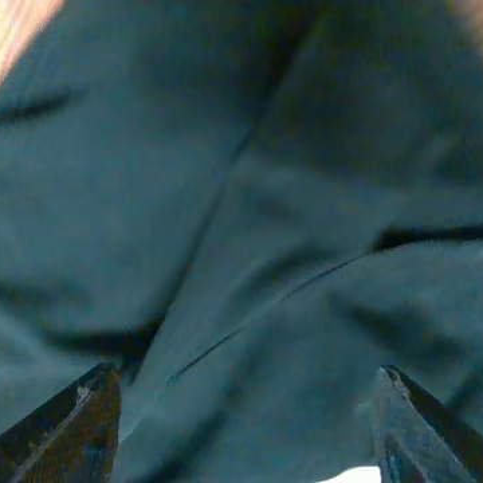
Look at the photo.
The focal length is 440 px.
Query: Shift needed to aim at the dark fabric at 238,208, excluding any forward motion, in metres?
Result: left 0.004 metres and up 0.005 metres
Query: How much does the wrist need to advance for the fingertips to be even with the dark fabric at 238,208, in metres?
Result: 0.105 metres
